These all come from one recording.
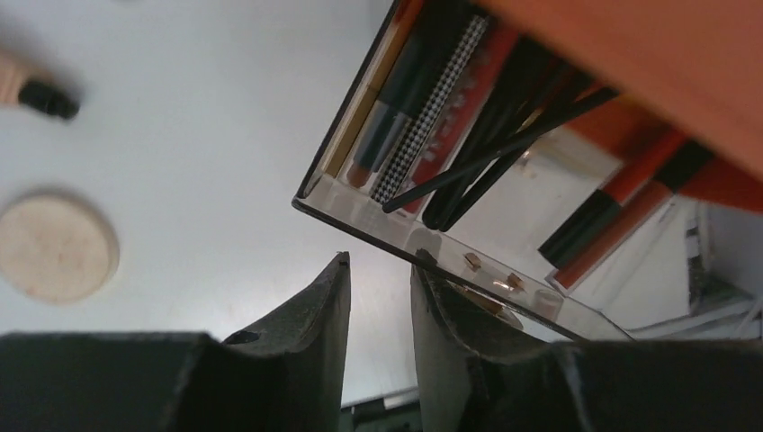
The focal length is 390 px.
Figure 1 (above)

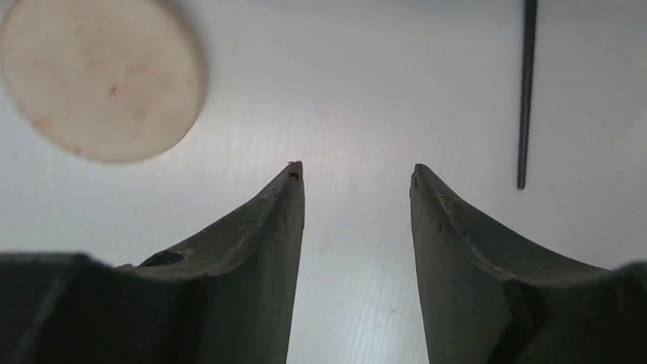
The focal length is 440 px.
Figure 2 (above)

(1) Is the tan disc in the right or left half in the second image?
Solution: left
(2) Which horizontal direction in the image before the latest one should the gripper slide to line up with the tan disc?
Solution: left
